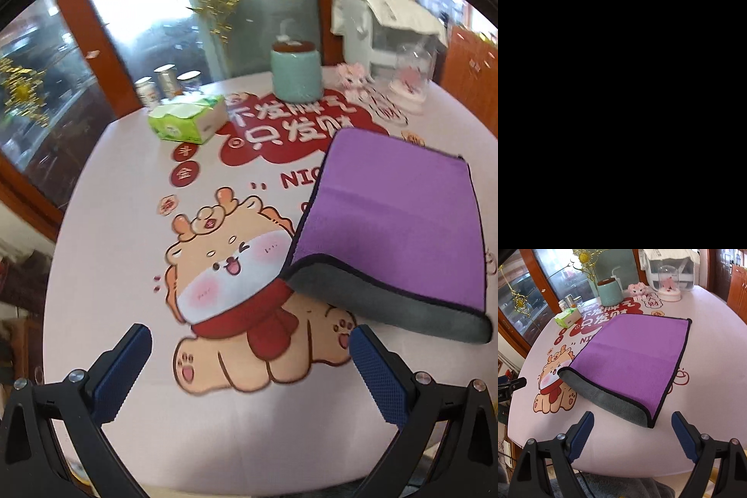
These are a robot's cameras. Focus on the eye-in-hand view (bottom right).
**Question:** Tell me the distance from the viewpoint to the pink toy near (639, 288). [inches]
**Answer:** Seen from the camera, the pink toy near (639, 288) lies at a depth of 17.1 inches.

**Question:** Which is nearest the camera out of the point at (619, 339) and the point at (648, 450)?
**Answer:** When the point at (619, 339) and the point at (648, 450) are compared by distance to the camera, the closer is the point at (648, 450).

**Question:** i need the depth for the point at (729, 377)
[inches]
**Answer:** The camera depth at the point at (729, 377) is 7.6 inches.

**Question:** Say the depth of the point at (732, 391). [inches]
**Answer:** The estimated depth of the point at (732, 391) from the camera is 7.0 inches.

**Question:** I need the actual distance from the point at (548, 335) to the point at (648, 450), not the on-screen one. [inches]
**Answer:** Straight-line distance, the point at (548, 335) to the point at (648, 450): 28.7 inches.

